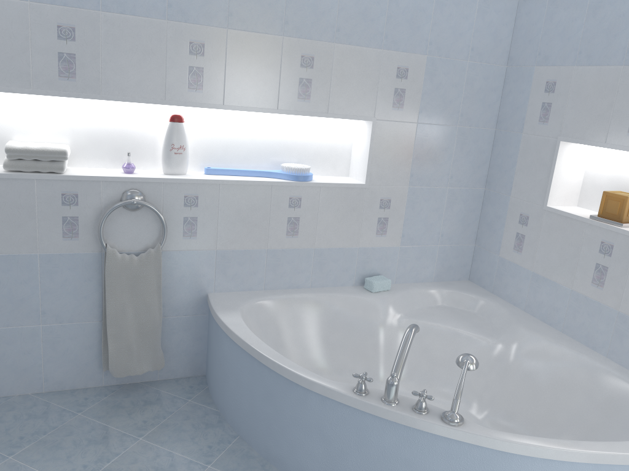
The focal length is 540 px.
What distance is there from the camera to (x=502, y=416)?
250 cm

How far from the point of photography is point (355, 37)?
2.56 m

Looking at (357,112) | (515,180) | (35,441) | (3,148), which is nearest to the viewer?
(35,441)

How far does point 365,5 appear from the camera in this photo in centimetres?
254

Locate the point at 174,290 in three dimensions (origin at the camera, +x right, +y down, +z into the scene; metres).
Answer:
(-0.66, 0.26, 2.58)

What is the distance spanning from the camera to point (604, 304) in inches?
93.4

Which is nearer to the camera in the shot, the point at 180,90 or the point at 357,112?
the point at 180,90

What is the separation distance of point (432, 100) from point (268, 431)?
179 cm

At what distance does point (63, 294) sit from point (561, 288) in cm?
229

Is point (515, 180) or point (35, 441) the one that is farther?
point (515, 180)

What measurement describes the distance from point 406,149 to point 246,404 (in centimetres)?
149

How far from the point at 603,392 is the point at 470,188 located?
4.11ft

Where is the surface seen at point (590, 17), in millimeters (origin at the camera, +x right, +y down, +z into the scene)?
(1228, -971, 2423)

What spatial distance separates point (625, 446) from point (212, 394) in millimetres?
1696

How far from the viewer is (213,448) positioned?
7.30ft

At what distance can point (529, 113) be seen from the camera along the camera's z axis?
109 inches

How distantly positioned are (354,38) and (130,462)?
6.77 ft

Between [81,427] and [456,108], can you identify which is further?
[456,108]

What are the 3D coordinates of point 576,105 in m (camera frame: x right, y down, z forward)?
(1.20, -0.60, 2.50)

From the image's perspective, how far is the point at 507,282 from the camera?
293 centimetres

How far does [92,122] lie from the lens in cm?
243

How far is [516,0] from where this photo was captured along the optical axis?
2825 millimetres

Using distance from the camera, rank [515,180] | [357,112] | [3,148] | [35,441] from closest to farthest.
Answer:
[35,441], [3,148], [357,112], [515,180]
